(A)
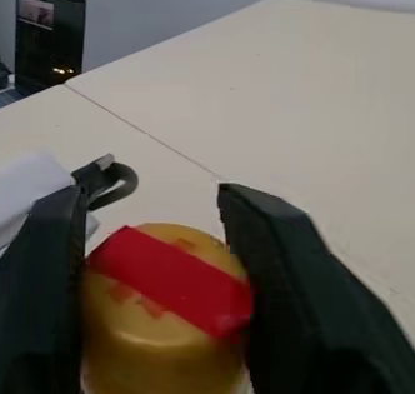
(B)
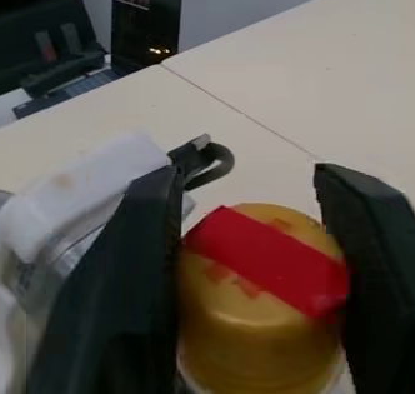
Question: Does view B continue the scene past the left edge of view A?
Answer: Yes

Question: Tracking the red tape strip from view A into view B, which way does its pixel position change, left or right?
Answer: Right

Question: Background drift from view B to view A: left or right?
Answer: Left

